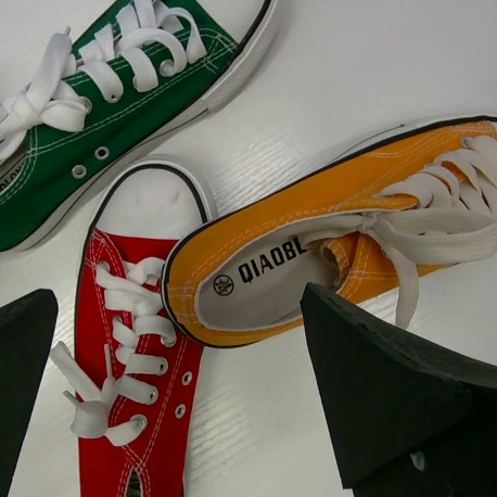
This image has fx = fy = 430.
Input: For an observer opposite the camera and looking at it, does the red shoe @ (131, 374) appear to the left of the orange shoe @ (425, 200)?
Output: no
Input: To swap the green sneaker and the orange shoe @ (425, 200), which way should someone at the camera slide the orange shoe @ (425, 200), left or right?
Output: left
